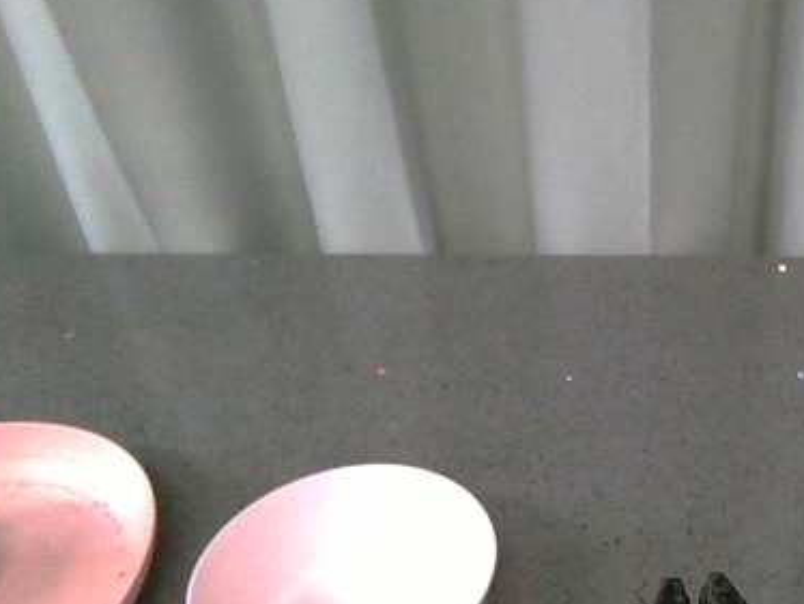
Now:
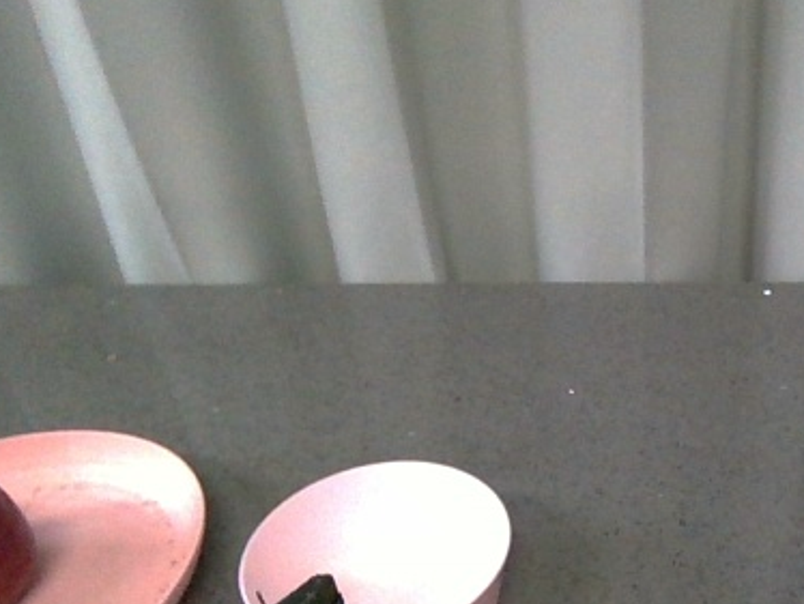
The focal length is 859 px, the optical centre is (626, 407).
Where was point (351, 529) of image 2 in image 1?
[318, 543]
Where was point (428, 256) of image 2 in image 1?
[416, 226]
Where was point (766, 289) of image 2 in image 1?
[781, 264]
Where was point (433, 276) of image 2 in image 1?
[420, 246]
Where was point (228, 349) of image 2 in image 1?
[198, 326]
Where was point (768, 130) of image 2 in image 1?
[787, 90]
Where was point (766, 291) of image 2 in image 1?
[781, 266]
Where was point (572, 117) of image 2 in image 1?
[573, 74]
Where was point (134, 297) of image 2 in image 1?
[97, 267]
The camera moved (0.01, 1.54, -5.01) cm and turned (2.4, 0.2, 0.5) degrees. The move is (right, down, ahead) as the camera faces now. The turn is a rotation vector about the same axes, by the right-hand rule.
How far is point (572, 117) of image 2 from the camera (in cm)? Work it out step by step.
Same point in image 1: (573, 74)
Lens distortion: small
With the camera's turn undone = (573, 74) rotated by (-2.4, -0.2, -0.5) degrees = (568, 115)
Disparity in x = 568 - 572 = -4 px, too small to triangulate
Depth by eye: about 64.9 cm
